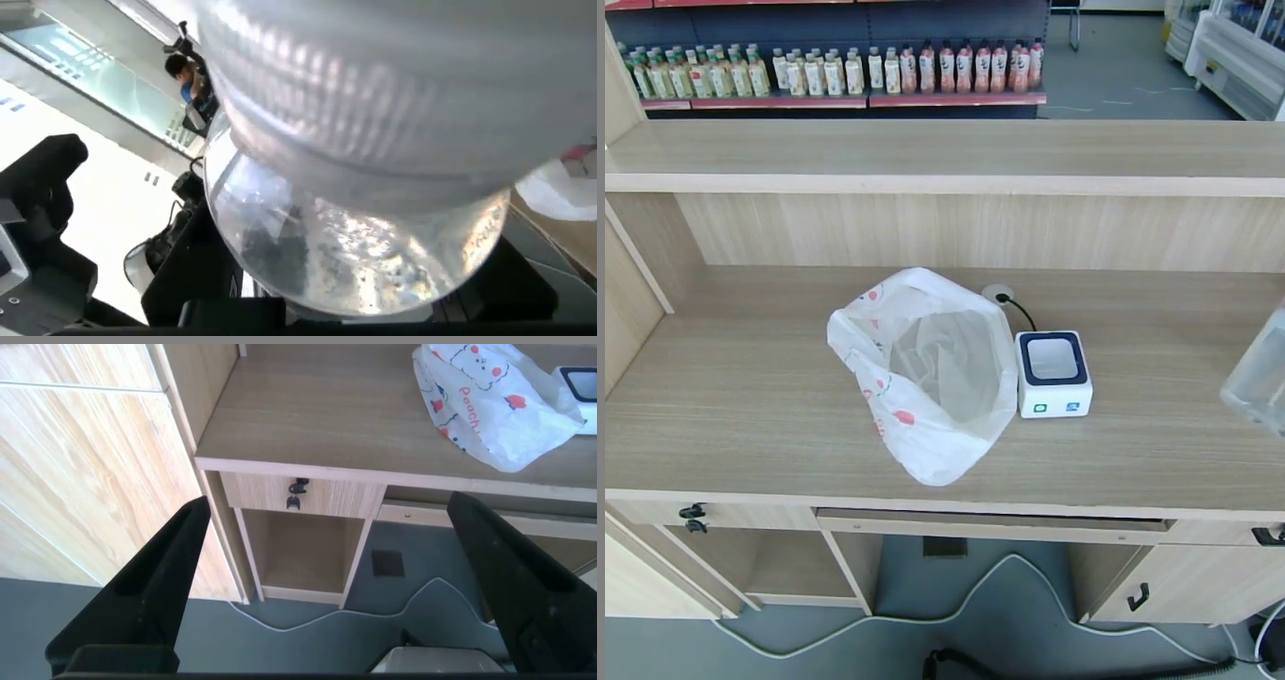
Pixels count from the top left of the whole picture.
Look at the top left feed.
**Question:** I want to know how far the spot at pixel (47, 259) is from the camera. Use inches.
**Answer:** 11.0

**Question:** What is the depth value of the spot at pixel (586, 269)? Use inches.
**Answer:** 15.5

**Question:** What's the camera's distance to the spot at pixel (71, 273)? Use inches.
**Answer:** 11.7

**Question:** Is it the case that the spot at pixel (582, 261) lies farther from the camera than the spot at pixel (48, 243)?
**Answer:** Yes.

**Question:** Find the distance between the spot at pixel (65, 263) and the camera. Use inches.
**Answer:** 11.6

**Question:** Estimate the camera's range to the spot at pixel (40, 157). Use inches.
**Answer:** 10.0

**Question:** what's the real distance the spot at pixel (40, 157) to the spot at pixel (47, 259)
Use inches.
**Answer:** 3.8

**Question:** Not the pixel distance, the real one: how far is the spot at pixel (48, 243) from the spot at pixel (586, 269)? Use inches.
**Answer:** 24.5

